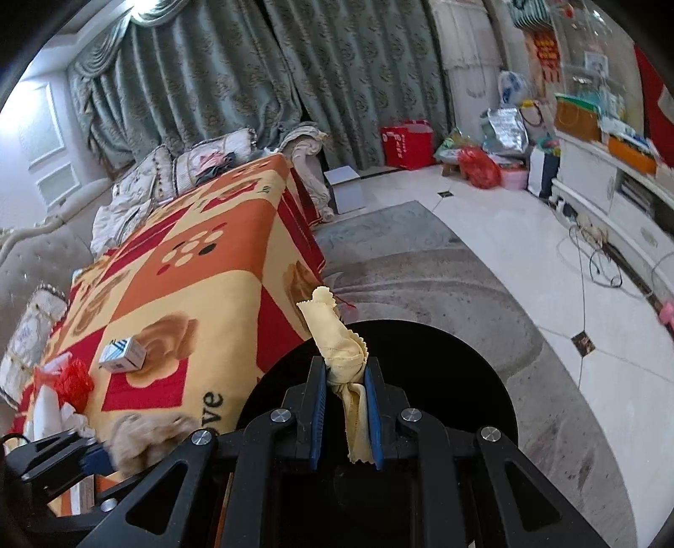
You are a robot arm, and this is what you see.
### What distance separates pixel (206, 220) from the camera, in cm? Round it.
about 52 cm

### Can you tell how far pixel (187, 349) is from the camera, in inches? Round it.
about 9 in

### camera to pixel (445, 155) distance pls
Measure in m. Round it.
about 1.50 m

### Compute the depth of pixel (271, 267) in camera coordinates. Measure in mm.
about 390 mm

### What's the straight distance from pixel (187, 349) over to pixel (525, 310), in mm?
about 927 mm

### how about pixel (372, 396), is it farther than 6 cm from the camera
yes

